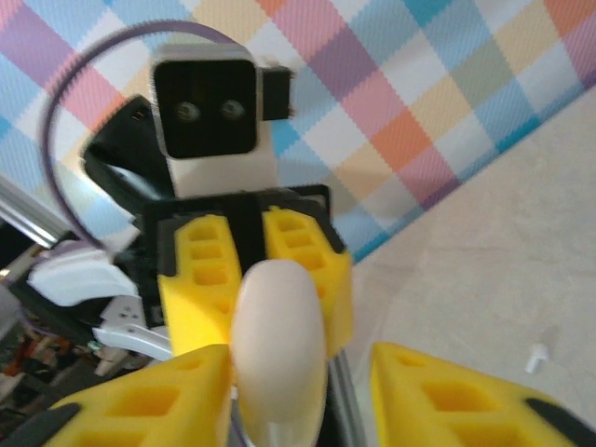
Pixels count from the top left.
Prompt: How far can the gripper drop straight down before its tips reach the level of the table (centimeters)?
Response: 33.8

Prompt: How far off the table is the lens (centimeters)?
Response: 39.6

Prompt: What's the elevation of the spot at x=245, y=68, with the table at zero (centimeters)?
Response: 39.6

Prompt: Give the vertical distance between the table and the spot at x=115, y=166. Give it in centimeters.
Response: 41.2

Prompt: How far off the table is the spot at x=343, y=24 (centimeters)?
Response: 33.9

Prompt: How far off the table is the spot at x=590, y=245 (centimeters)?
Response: 0.0

